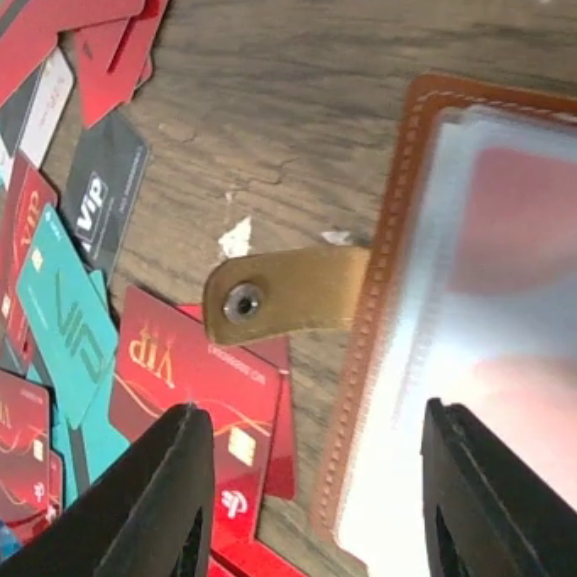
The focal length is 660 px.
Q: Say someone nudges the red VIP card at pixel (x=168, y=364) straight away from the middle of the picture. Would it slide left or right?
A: left
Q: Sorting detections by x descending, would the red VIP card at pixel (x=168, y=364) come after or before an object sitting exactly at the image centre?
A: after
